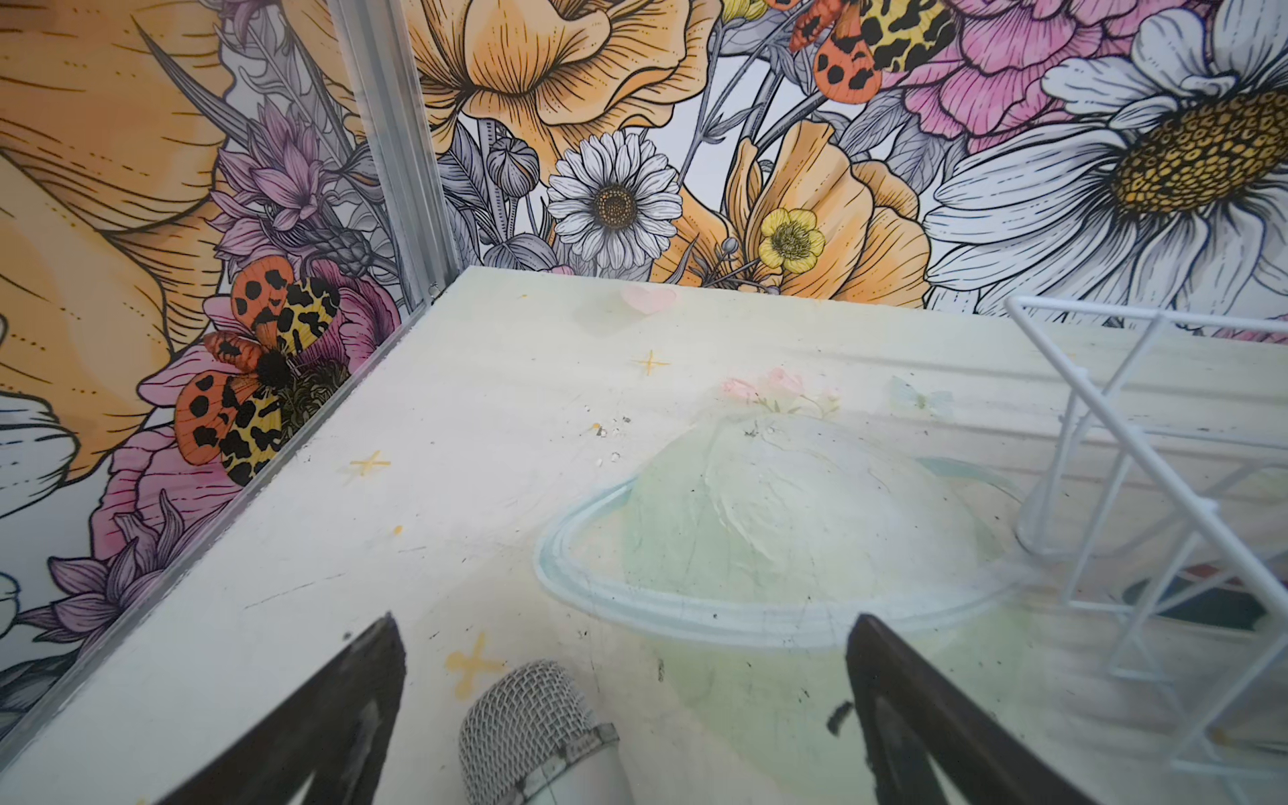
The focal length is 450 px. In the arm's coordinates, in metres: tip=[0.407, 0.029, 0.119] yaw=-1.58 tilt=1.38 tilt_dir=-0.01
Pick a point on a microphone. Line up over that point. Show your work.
Microphone: at (539, 756)
Spot straight below the gripper: (620, 762)
Gap right in the picture ≈ -0.023 m
Gap up in the picture ≈ -0.001 m
Picture right, in the arm's axes = (cos(yaw), sin(yaw)) = (cos(-1.58), sin(-1.58)) = (-0.009, -1.000)
Picture up, in the arm's axes = (-sin(yaw), cos(yaw)) = (1.000, -0.009)
Move = gap right * picture right + gap up * picture up = -0.023 * (-0.009, -1.000) + (-0.001) * (1.000, -0.009) = (-0.001, 0.023) m
New position = tip + move = (0.407, 0.029) + (-0.001, 0.023) = (0.406, 0.052) m
Distance to move = sqrt((-0.001)^2 + 0.023^2) = 0.023 m
Lined up before moving (within 0.02 m)? 0.023 >= 0.02, so no
